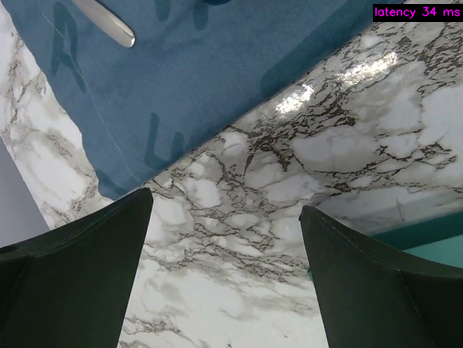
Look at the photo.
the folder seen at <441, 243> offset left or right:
0.099 metres right
